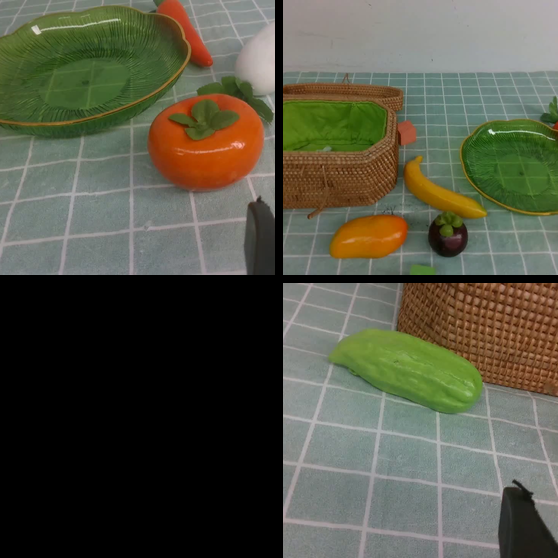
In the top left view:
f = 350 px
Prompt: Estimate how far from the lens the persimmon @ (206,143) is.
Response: 9.3 inches.

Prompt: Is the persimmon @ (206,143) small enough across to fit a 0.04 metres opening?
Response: No.

